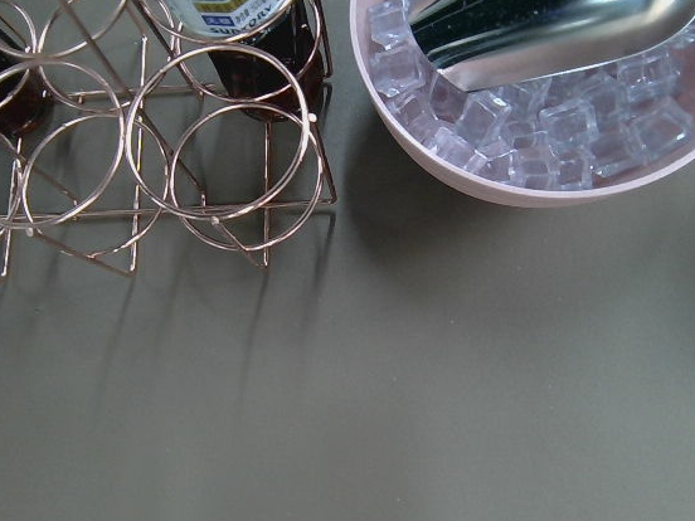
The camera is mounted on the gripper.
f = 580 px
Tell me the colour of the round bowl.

The bowl is pale pink.

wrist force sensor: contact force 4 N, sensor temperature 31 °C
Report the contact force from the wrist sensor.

4 N

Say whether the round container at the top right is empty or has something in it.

It has something in it.

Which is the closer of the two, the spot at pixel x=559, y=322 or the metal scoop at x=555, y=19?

the metal scoop at x=555, y=19

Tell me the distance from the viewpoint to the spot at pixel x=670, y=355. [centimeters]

34.8 cm

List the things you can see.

I can see a wire rack holding dark bottles, a bowl of clear ice-like cubes and a metal scoop on a grey surface.

